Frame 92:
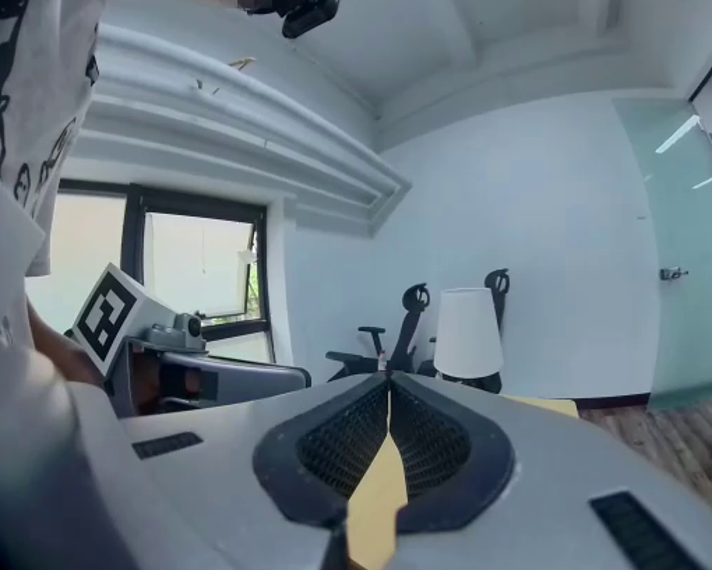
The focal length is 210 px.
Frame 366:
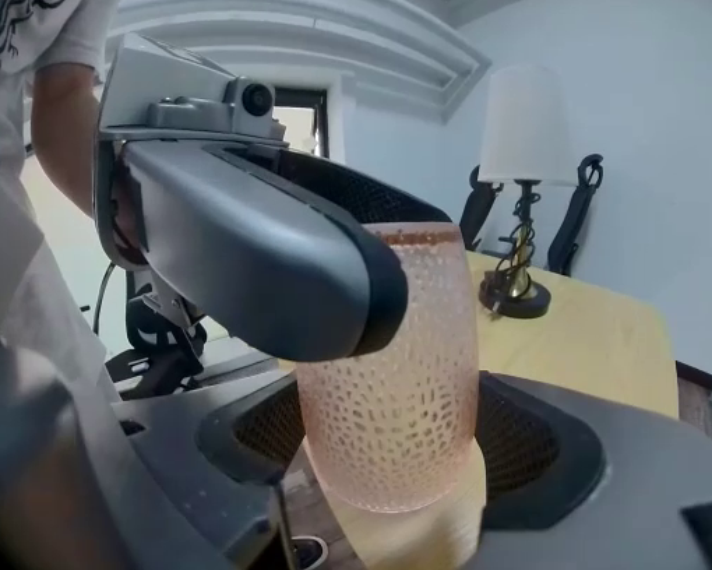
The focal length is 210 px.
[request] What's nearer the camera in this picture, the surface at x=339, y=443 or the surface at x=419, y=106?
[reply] the surface at x=339, y=443
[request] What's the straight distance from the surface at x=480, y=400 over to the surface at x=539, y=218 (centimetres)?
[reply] 158 centimeters
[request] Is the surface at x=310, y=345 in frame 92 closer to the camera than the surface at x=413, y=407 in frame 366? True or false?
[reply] false
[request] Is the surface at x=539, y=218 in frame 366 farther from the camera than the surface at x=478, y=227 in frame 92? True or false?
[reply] false
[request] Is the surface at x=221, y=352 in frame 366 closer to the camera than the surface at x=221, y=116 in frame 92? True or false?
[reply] false
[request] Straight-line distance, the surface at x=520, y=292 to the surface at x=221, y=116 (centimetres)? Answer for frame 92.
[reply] 212 centimeters
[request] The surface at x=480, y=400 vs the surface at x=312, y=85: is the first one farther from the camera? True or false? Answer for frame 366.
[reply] false
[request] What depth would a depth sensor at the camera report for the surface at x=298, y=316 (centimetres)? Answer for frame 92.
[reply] 147 centimeters
